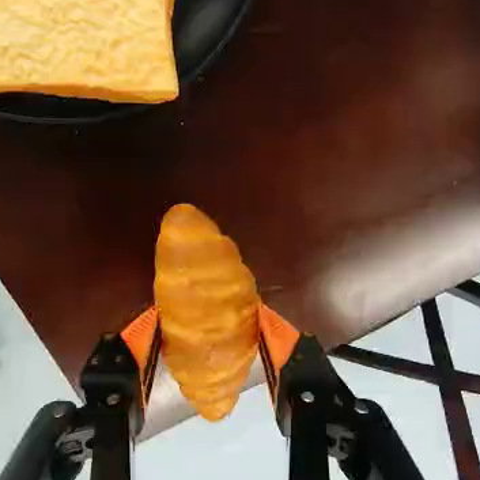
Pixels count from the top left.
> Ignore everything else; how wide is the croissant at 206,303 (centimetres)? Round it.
Approximately 5 centimetres.
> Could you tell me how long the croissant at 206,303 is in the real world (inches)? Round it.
Looks like 5 inches.
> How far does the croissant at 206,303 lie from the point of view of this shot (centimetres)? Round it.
Its depth is about 17 centimetres.
